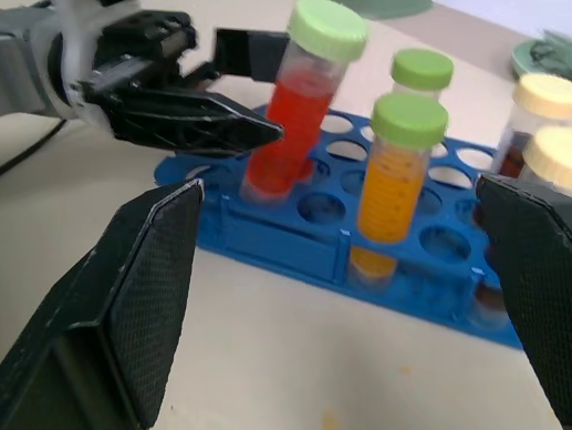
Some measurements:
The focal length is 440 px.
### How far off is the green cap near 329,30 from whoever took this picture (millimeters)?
178 millimeters

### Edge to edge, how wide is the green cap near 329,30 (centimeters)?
3.4 centimeters

